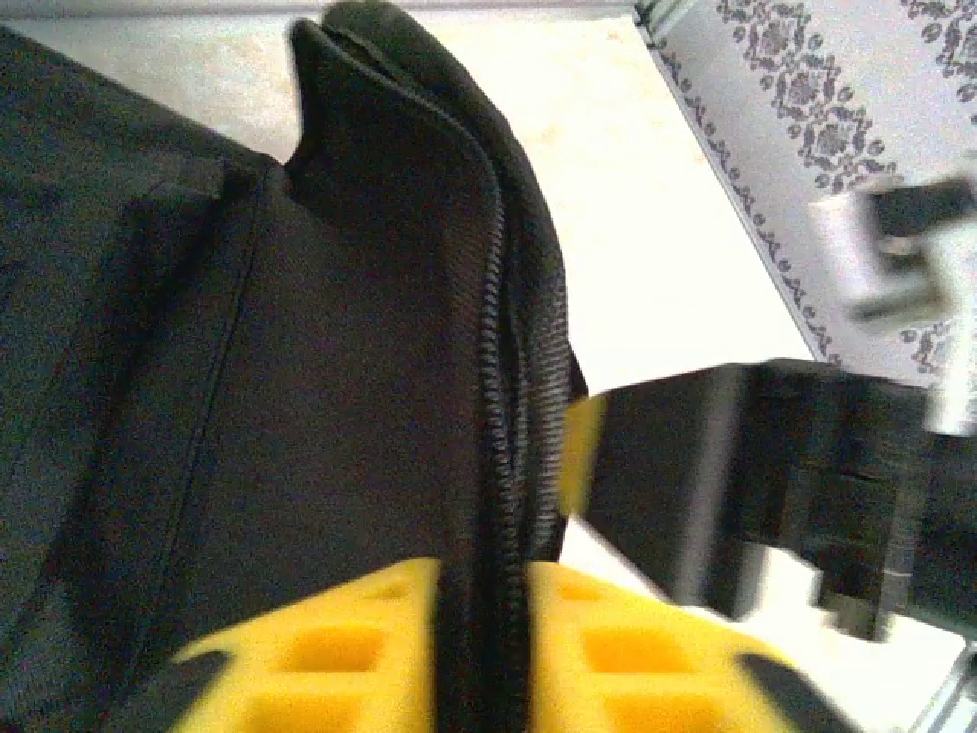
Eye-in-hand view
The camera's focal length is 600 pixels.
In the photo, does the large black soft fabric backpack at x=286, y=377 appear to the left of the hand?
Yes
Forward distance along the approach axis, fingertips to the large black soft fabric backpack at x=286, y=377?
Roughly 21.0cm ahead of the tips.
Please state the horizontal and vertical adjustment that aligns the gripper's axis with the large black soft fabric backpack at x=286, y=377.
Go 10.3cm to the left and 6.9cm down.
